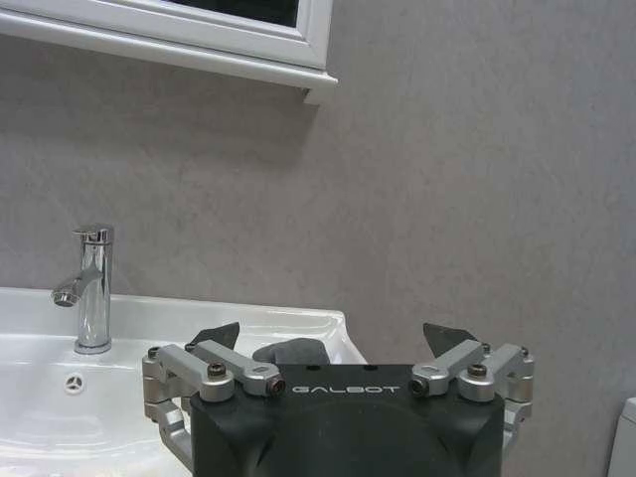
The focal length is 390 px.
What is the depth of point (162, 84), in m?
0.632
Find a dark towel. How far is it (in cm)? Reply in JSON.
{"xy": [290, 350], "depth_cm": 54.9}
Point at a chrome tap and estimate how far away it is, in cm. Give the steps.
Pixel: (92, 288)
Opposite edges: (80, 353), (83, 228)
Size in the image = √((83 − 80)² + (353 − 228)²) = 125 px
Physical size ≈ 19.1 cm
Depth = focal length × physical size ÷ size in the image = 390 × 19.1 ÷ 125 = 59.6 cm
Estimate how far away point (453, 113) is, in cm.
73.4
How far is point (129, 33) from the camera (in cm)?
52.0
